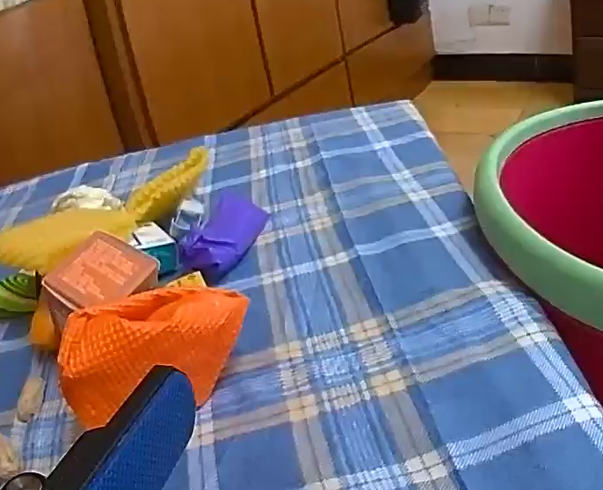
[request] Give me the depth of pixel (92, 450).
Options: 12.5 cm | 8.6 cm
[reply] 8.6 cm
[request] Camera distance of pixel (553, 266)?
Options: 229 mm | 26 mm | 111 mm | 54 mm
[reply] 229 mm
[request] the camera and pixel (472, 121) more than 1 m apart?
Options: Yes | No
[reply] Yes
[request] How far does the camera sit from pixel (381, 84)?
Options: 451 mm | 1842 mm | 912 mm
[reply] 1842 mm
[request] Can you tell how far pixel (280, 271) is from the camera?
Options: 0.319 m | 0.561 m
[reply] 0.319 m
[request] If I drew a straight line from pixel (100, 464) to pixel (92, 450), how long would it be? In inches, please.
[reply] 0.2 in.
